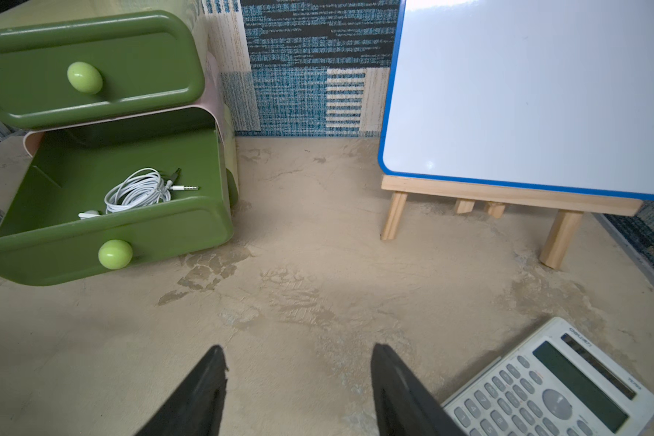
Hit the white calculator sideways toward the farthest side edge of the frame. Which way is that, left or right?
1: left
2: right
1

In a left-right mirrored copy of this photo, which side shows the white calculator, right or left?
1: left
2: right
1

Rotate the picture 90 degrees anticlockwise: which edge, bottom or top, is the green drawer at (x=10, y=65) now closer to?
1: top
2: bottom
2

